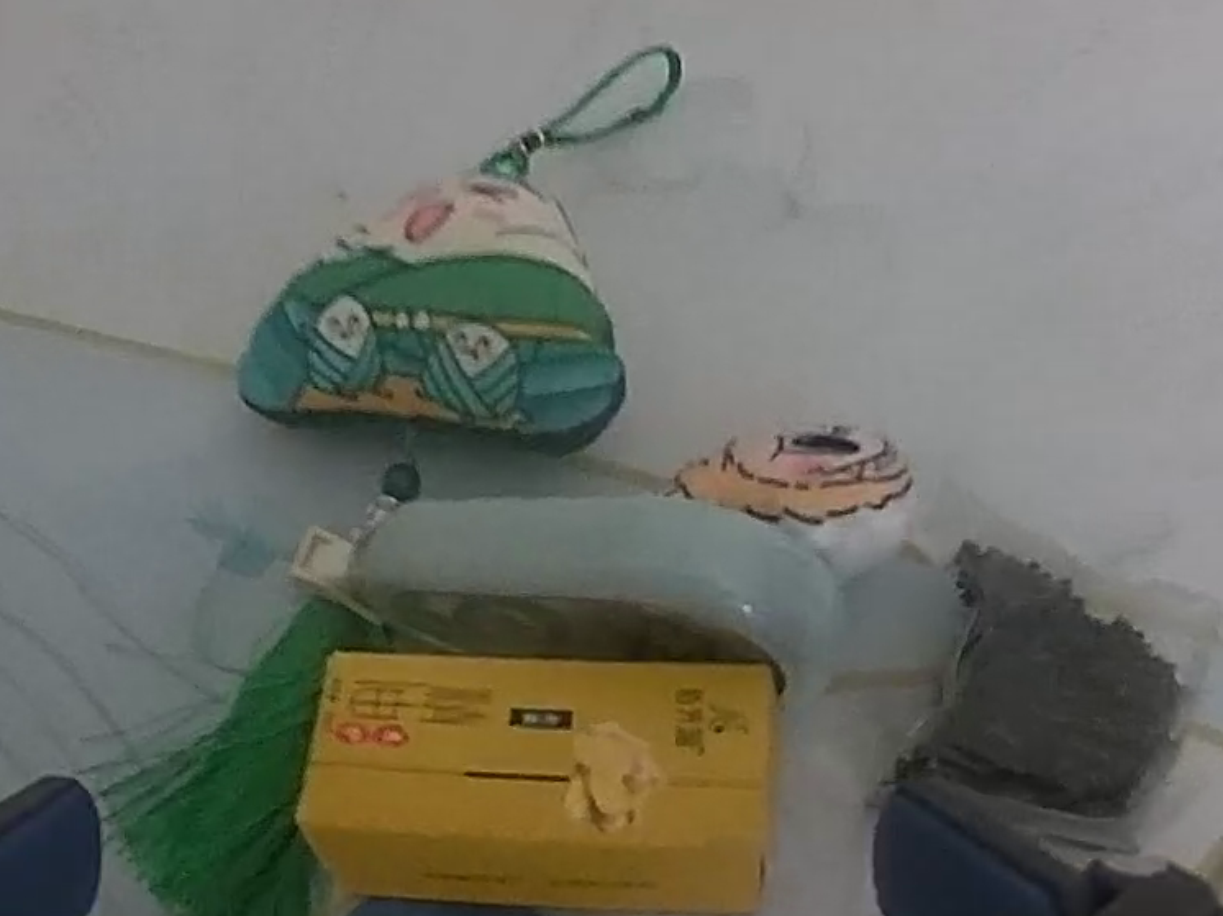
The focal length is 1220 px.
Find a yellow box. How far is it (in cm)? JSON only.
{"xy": [461, 777], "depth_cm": 17.9}
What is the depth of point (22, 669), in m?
0.239
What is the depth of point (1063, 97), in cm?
30.3
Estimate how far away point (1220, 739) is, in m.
0.193
